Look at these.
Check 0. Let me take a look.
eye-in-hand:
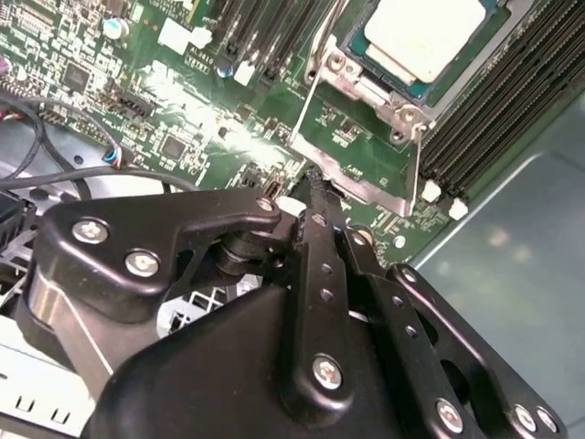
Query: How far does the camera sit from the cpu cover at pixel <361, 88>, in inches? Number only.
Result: 7.0
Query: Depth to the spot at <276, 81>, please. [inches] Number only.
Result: 7.3
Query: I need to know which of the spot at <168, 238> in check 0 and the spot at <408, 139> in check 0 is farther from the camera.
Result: spot at <408, 139> in check 0
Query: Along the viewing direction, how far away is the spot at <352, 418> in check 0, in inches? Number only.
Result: 2.5
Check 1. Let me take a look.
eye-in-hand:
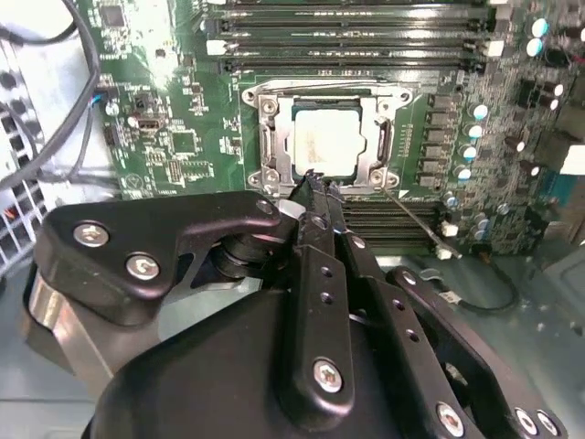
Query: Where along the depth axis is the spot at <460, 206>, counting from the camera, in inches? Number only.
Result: 10.1
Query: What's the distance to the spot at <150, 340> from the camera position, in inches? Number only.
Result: 2.7
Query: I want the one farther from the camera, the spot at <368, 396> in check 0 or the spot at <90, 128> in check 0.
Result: spot at <90, 128> in check 0
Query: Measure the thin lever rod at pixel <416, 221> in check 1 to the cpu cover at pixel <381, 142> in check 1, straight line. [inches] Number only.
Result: 2.6
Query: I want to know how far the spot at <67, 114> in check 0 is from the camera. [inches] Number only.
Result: 7.7
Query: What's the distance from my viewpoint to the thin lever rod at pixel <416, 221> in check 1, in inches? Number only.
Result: 10.1
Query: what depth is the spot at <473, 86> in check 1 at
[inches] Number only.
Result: 8.5
